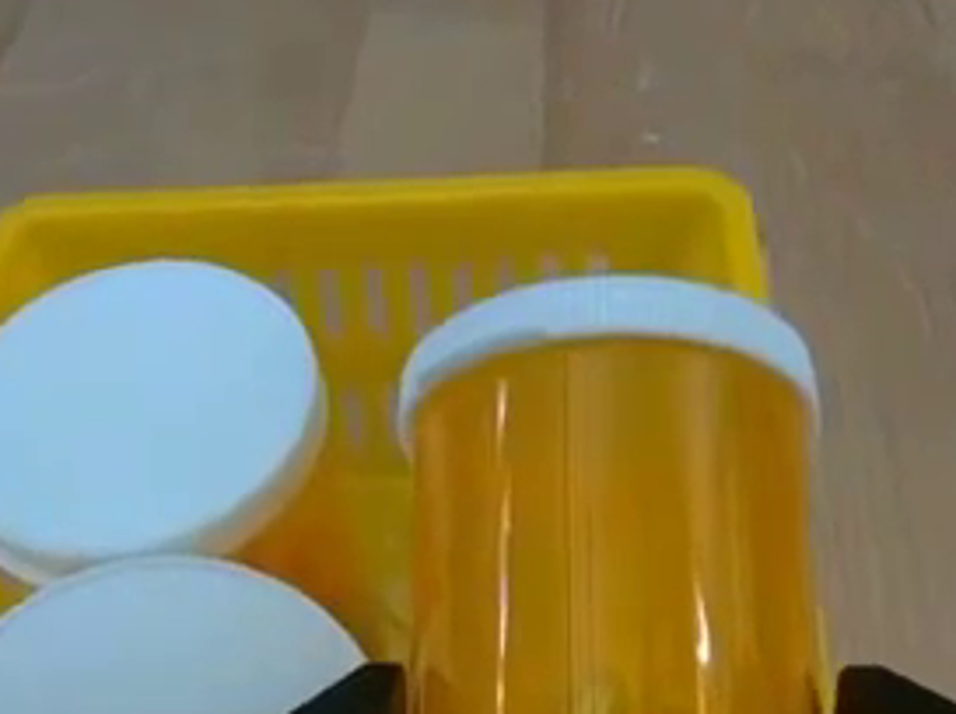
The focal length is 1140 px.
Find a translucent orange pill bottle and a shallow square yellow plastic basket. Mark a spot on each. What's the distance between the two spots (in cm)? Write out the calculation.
Translucent orange pill bottle: pixel (607, 397), depth ≈ 10.2 cm
Shallow square yellow plastic basket: pixel (383, 250), depth ≈ 17.6 cm
Gap across the image ≈ 4.1 cm
Depth gap = 17.6 - 10.2 = 7.4 cm
Distance = sqrt(gap across the image^2 + depth gap^2) = sqrt(4.1^2 + 7.4^2) = 8.5 cm
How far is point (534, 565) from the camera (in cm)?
9.9
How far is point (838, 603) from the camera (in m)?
0.194
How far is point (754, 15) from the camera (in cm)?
28.5
